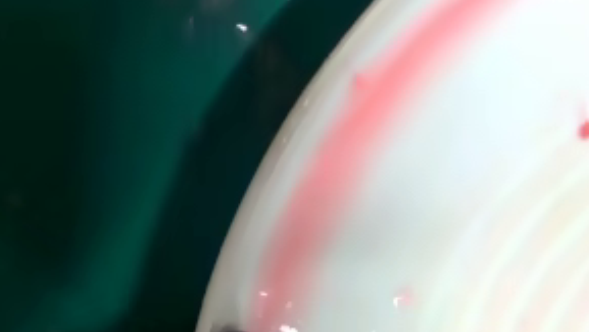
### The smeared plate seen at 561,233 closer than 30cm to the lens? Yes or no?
yes

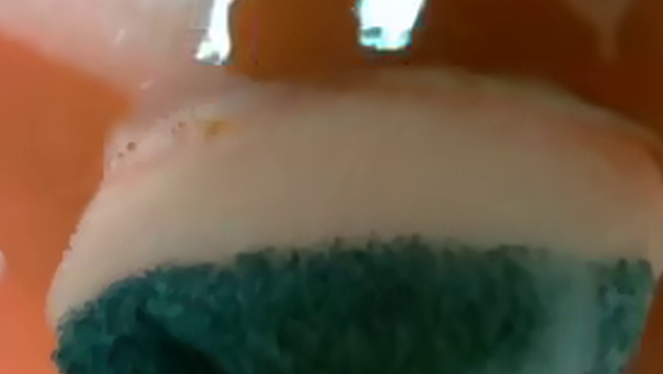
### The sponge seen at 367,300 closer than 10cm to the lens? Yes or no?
yes

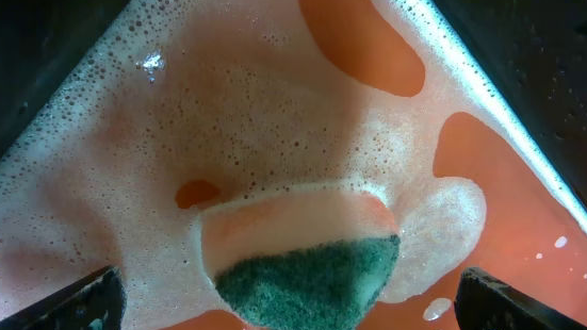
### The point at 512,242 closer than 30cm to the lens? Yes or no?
yes

